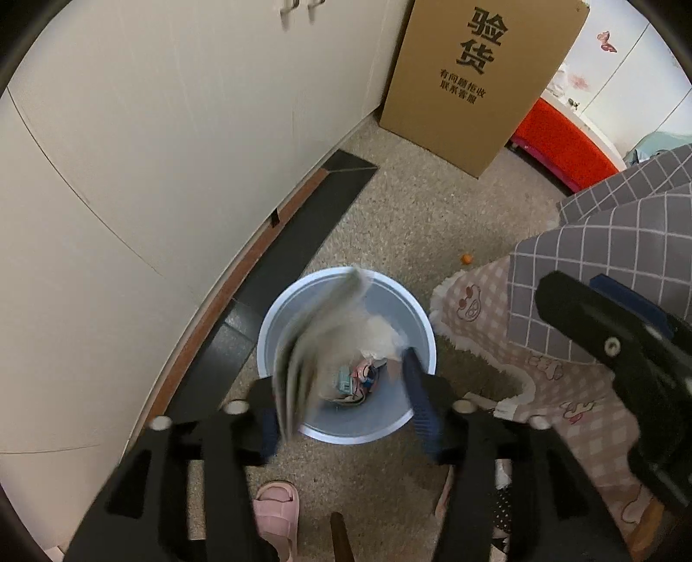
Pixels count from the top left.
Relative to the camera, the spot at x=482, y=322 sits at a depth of 36.2 cm.
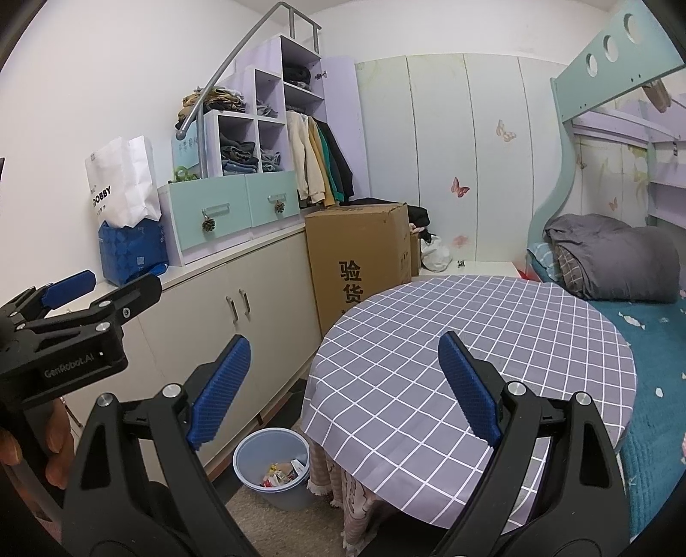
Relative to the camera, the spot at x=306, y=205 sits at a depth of 145.6 cm.
